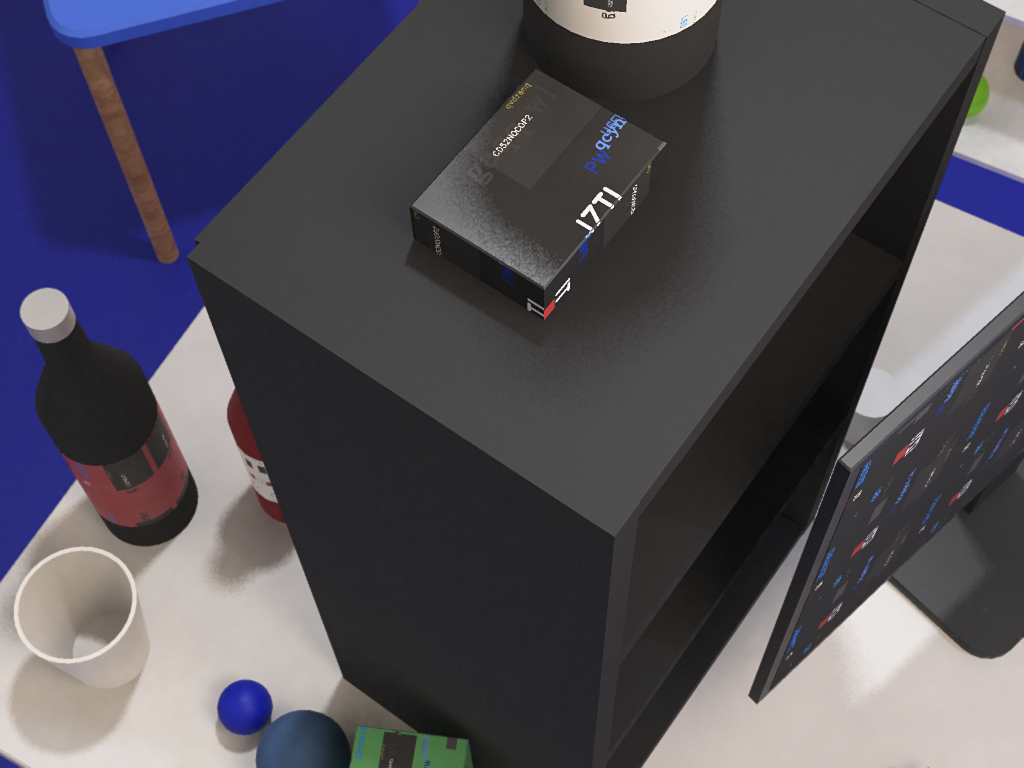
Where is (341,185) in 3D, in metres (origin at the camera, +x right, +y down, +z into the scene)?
(-0.073, -0.085, 0.696)

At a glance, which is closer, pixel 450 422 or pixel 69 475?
pixel 450 422

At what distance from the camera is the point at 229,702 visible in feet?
3.80

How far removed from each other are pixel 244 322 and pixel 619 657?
250 millimetres

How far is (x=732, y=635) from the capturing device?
1211 mm

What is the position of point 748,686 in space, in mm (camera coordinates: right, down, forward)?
(174, 223, 1195)

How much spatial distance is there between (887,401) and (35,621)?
25.67 inches

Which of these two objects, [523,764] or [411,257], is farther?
[523,764]

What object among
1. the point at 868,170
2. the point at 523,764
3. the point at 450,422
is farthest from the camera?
the point at 523,764

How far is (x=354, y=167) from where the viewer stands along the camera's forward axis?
27.56 inches

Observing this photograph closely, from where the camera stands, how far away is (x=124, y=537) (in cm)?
124.5

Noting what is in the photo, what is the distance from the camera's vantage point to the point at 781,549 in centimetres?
122.5

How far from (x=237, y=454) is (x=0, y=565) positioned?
29.53 inches

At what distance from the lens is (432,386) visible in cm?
65.0

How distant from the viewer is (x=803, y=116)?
2.323 feet

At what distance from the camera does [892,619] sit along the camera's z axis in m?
1.22

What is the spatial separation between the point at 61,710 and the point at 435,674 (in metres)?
0.35

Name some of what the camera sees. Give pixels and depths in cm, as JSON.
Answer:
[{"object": "box", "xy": [538, 192], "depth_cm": 66.2}, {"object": "bottle", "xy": [108, 427], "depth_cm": 108.7}]
